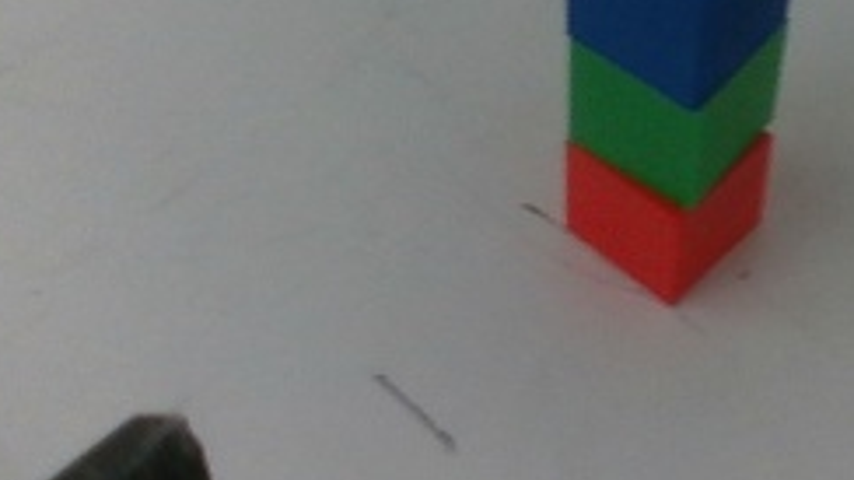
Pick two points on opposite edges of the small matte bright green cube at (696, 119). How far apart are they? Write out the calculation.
True size ~ 6.5 cm
Edges: (571, 128), (770, 115)
Apparent size = sqrt((770 - 571)**2 + (128 - 115)**2) = 199 px
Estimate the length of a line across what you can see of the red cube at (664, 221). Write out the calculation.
True size ~ 6.7 cm
Edges: (568, 227), (761, 216)
Apparent size = sqrt((761 - 568)**2 + (227 - 216)**2) = 193 px
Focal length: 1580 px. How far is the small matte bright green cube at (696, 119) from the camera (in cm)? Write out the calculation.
Depth = focal length * true size / apparent size = 1580 * 6.5 / 199 = 51.6 cm
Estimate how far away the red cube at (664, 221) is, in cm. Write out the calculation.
Depth = focal length * true size / apparent size = 1580 * 6.7 / 193 = 54.8 cm
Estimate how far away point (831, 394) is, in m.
0.522
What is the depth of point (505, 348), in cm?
53.2
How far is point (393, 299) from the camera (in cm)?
54.3
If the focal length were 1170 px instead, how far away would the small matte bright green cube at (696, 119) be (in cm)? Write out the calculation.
Depth = focal length * true size / apparent size = 1170 * 6.5 / 199 = 38.2 cm
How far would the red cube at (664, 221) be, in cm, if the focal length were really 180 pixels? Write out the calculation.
Depth = focal length * true size / apparent size = 180 * 6.7 / 193 = 6.2 cm
